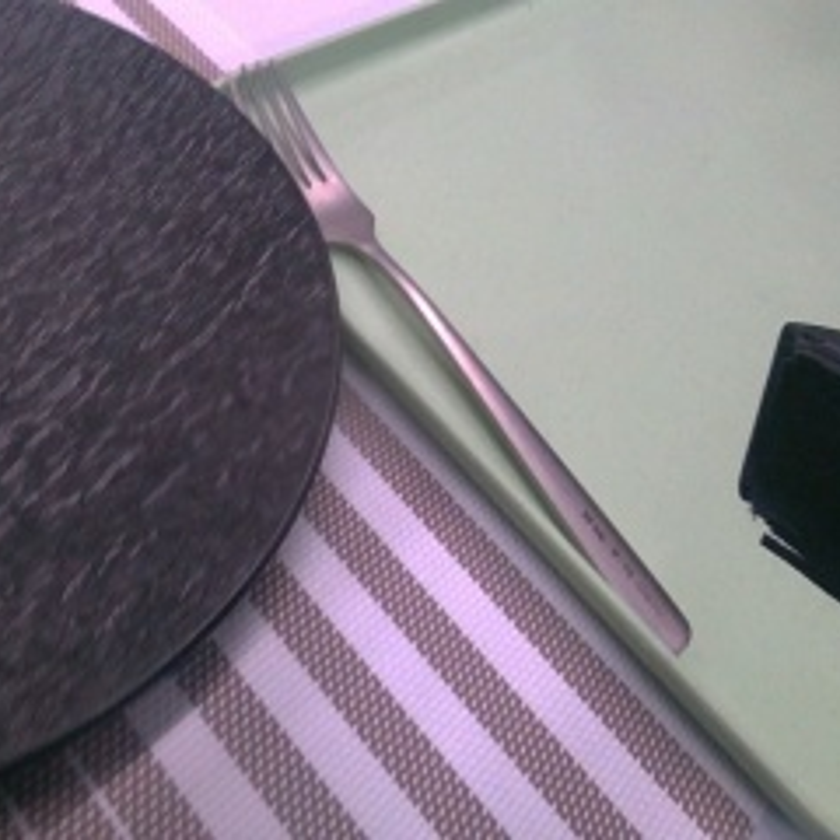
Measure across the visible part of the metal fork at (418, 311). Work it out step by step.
Real span: about 20.3 cm
Edge pixels: (242, 75), (671, 650)
Span in pixels = sqrt((671 - 242)^2 + (650 - 75)^2) = 717 px
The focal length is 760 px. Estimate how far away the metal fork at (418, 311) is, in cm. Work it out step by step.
Depth = focal length * real span / span in pixels = 760 * 20.3 / 717 = 21.5 cm
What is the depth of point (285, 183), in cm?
19.7
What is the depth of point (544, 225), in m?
0.24
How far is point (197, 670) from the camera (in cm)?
15.8
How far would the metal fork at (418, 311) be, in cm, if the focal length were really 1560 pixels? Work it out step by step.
Depth = focal length * real span / span in pixels = 1560 * 20.3 / 717 = 44.2 cm
